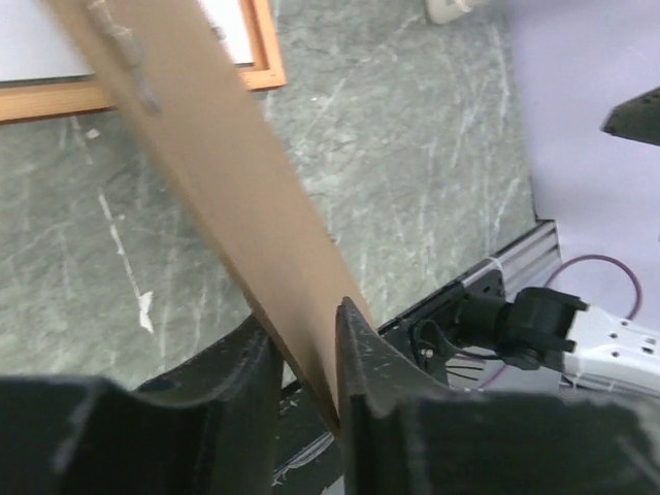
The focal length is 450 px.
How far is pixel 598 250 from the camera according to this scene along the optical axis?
707 millimetres

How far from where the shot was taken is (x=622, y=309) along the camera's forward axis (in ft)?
2.320

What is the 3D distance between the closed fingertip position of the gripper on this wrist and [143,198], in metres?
0.236

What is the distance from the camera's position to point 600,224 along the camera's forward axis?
2.271ft

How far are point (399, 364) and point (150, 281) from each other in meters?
0.294

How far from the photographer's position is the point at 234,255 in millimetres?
99

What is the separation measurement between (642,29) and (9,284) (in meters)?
0.744

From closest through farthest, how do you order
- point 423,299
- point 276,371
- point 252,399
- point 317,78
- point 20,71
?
1. point 252,399
2. point 276,371
3. point 20,71
4. point 317,78
5. point 423,299

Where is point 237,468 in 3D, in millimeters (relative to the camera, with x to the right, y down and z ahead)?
(-17, 40, 79)

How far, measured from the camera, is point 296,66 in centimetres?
41.6

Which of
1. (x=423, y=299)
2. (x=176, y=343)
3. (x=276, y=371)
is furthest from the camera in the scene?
(x=423, y=299)

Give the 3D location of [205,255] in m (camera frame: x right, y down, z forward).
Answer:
(-0.102, 0.006, 0.365)

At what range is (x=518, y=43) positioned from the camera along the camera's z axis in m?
0.663

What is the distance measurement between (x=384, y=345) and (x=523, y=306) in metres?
0.443

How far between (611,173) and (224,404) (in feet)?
2.439

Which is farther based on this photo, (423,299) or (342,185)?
(423,299)

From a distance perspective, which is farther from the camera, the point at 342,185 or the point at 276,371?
the point at 342,185

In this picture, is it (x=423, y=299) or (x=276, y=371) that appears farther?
(x=423, y=299)

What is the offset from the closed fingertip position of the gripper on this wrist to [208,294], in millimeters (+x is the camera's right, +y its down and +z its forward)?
(-94, 20, 219)

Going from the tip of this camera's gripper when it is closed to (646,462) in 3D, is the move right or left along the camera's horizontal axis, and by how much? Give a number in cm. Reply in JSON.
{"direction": "right", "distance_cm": 2.8}

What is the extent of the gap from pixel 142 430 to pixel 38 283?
0.305 m

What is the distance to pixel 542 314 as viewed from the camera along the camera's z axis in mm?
474

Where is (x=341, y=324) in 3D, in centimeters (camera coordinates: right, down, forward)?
(0.3, 2.1, 11.9)

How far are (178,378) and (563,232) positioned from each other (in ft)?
2.579

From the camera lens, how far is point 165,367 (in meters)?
0.349

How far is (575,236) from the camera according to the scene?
729mm

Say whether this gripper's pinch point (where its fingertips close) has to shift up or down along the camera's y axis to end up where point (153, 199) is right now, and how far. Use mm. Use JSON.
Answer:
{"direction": "up", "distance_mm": 55}
